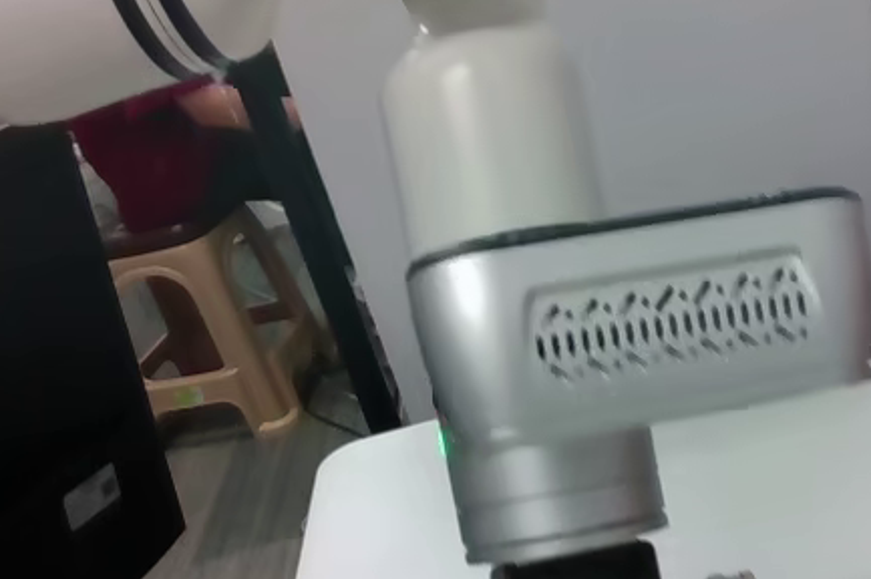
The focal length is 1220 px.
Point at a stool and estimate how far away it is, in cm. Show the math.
Position in the image: (244, 376)
Edge pixels: (193, 223), (255, 433)
Size in pixels = sqrt((255 - 193)^2 + (433 - 223)^2) = 219 px
True size: about 43.4 cm
Depth = focal length * true size / size in pixels = 1220 * 43.4 / 219 = 241.8 cm
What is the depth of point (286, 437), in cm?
241.9
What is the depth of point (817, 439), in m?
0.65
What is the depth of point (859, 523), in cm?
57.9
